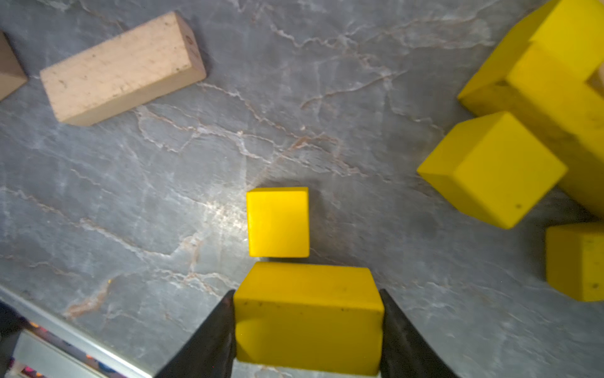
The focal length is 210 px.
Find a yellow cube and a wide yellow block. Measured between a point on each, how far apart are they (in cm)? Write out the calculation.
Yellow cube: at (277, 206), depth ≈ 9.9 cm
Wide yellow block: at (309, 311), depth ≈ 8.2 cm
Gap in the image plane ≈ 3.9 cm
Depth gap = 9.9 − 8.2 = 1.7 cm
Straight-line distance = √(gap in the image plane² + depth gap²) = √(3.9² + 1.7²) = 4.3 cm
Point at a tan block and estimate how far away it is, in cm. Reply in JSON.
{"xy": [149, 62], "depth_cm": 9.8}
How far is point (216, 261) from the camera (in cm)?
12.0
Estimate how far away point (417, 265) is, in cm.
11.2
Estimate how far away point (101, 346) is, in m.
0.132
